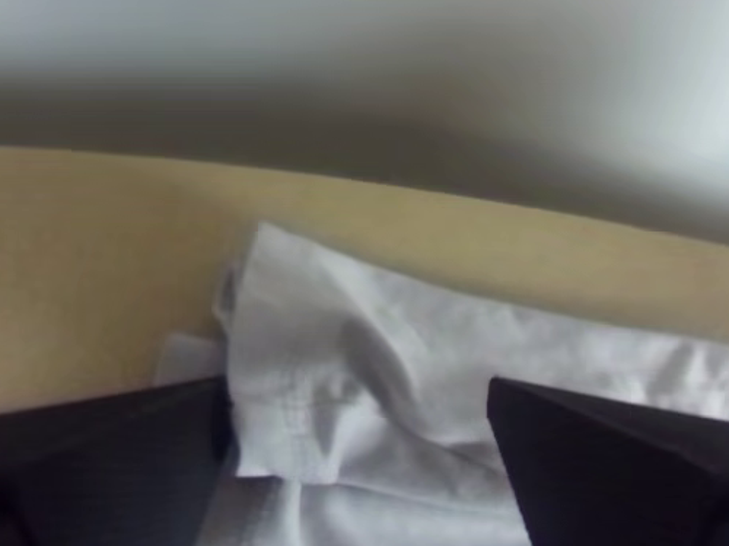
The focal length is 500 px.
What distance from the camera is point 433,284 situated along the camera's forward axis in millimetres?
177

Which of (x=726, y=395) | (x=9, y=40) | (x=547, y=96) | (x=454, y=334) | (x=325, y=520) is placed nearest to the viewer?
(x=325, y=520)

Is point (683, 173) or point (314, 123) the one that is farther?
point (683, 173)

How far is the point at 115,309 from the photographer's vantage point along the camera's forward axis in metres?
0.143

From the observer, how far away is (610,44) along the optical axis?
0.256 m

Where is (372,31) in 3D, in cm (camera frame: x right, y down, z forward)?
(0.4, -13.1, 25.1)

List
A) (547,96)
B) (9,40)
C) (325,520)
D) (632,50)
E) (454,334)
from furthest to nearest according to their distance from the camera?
(547,96), (632,50), (9,40), (454,334), (325,520)

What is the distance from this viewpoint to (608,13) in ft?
0.771

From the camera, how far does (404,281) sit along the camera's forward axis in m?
0.160

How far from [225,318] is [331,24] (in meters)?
0.178

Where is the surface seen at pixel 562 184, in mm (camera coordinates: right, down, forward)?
(161, -72, 383)

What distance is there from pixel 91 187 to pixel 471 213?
14.6cm

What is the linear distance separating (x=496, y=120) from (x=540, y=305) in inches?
6.90

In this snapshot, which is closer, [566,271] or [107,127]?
[566,271]

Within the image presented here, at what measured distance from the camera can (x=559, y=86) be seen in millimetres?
289

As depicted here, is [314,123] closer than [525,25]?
No

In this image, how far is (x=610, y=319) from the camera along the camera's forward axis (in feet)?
0.631

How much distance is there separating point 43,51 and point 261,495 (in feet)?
0.902

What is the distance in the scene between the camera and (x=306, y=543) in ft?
0.401

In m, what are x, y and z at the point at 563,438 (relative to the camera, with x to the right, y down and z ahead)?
(0.033, 0.028, 0.076)

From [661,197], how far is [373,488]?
403 millimetres

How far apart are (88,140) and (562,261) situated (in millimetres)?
310

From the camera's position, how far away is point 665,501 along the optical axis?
51 mm
